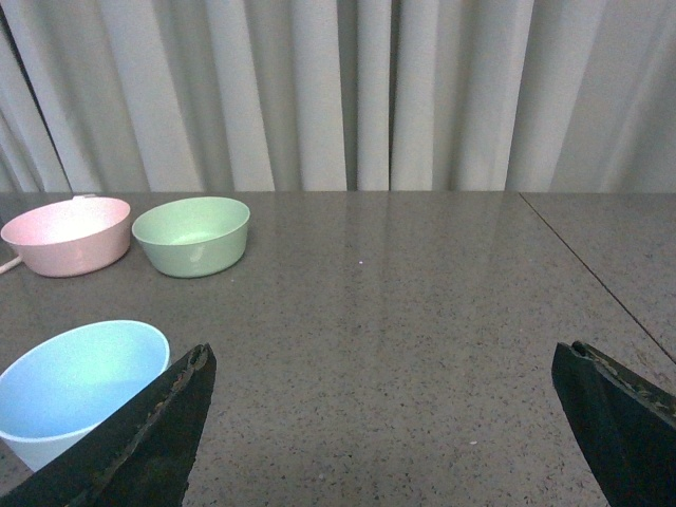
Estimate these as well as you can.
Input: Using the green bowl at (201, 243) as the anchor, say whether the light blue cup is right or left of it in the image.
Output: left
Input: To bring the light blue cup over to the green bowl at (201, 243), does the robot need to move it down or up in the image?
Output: up
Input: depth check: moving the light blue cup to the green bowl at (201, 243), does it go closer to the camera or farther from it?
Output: farther
